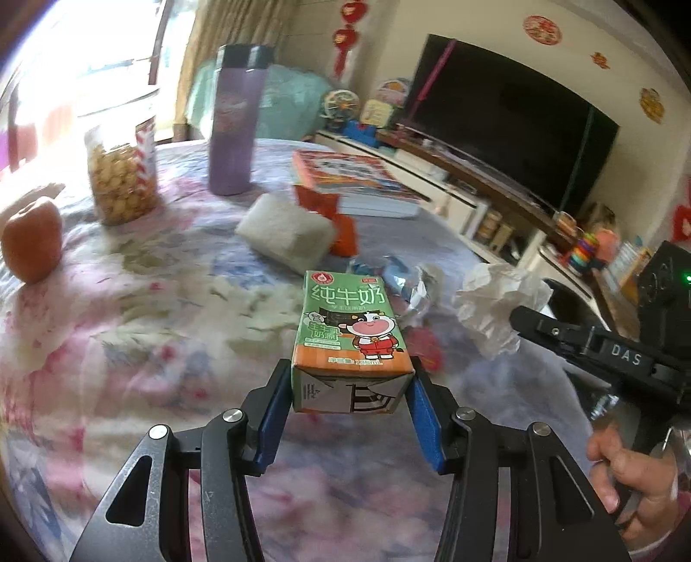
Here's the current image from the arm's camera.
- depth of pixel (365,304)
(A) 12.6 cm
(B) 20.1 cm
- A
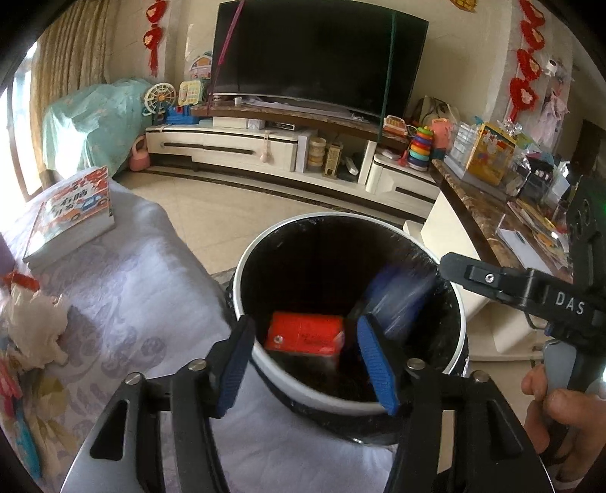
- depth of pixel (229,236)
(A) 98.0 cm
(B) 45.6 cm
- A
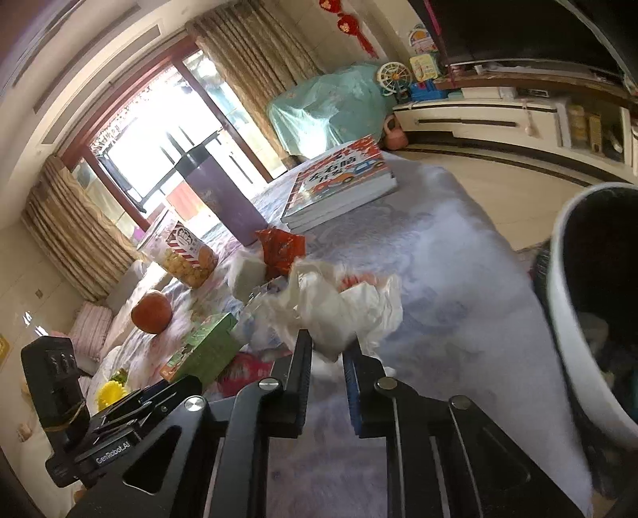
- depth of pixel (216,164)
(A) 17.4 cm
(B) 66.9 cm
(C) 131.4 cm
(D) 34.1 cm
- D
